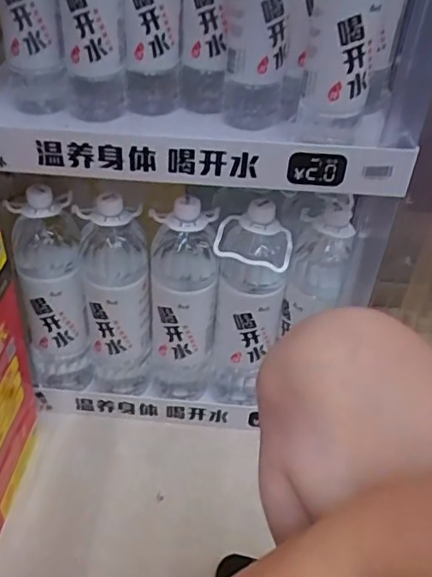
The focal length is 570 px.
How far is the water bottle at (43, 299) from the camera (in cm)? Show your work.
Edges: (35, 183), (73, 389)
Real span ≈ 28.4 cm
Span in pixels = √((73 − 35)² + (389 − 183)²) = 209 px
Depth = focal length × real span ÷ span in pixels = 570 × 28.4 ÷ 209 = 77.5 cm
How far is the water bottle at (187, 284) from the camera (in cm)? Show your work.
Edges: (183, 195), (183, 398)
Real span ≈ 27.4 cm
Span in pixels = 398 − 195 = 203 px
Depth = focal length × real span ÷ span in pixels = 570 × 27.4 ÷ 203 = 76.9 cm
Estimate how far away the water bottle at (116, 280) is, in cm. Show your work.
Edges: (105, 191), (130, 393)
Real span ≈ 27.0 cm
Span in pixels = √((130 − 105)² + (393 − 191)²) = 204 px
Depth = focal length × real span ÷ span in pixels = 570 × 27.0 ÷ 204 = 75.4 cm
